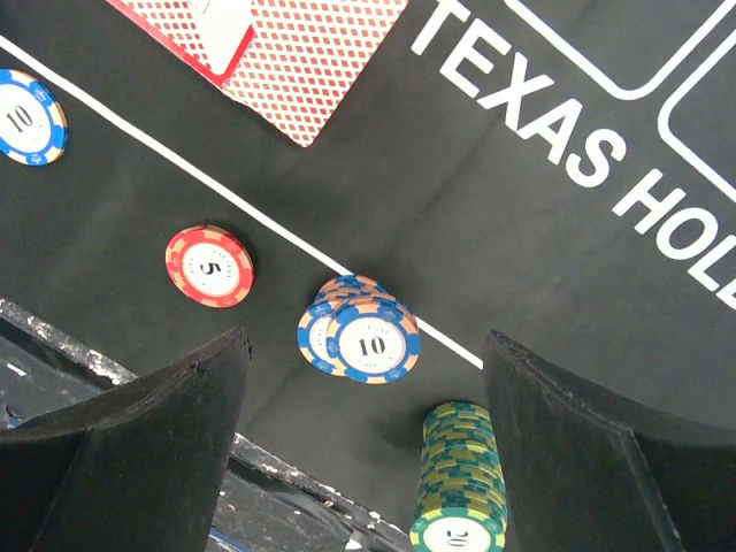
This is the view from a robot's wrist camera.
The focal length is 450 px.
- The surface at x=375, y=235 farther than the surface at x=549, y=521 by? In cm, please. Answer in JSON.
- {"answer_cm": 11.1}
- Distance of the surface at x=70, y=243 relative to the surface at x=150, y=292? In cm, please. Answer in JSON.
- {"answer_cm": 4.5}
- For this image, determine the depth of the surface at x=150, y=292. In cm, please. Answer in JSON.
- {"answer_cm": 23.3}
